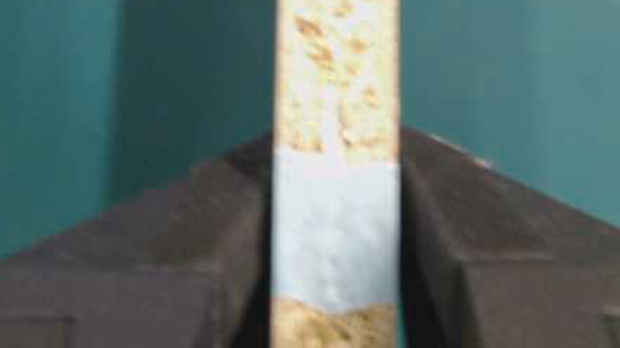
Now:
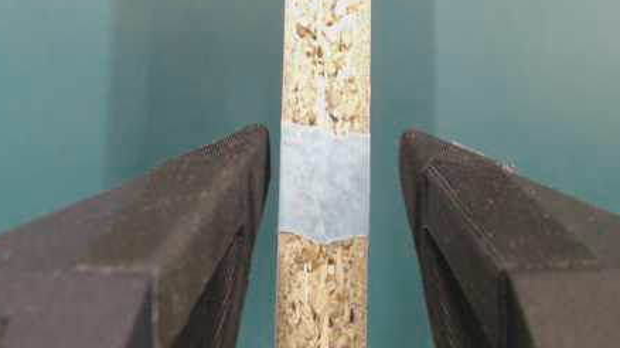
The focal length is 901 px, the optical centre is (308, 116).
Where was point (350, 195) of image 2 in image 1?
moved
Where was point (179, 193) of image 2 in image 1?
on the gripper
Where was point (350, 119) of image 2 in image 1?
moved
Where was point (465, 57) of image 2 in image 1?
out of view
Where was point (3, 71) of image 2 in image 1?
out of view
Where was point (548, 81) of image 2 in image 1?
out of view
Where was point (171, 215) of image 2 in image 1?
on the gripper
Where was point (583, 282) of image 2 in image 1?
on the gripper
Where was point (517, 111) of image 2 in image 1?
out of view
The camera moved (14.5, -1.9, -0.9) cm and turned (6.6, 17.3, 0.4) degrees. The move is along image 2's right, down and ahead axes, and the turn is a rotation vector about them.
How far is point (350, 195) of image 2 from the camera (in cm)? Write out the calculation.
In image 1: it moved, so can't triangulate
Depth ≈ 14.8 cm
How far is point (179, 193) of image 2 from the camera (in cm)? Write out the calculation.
In image 1: it moves with the camera, so can't triangulate
Depth ≈ 10.8 cm
